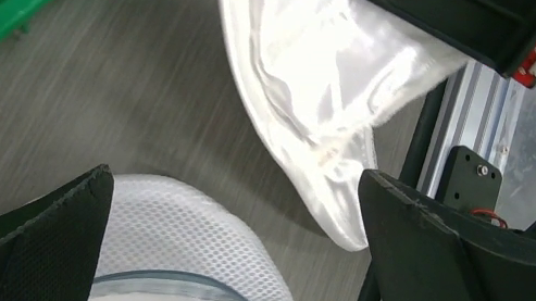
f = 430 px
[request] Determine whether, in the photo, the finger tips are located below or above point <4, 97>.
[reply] below
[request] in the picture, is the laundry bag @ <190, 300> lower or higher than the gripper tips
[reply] lower
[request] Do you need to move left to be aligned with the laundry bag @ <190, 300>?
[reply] yep
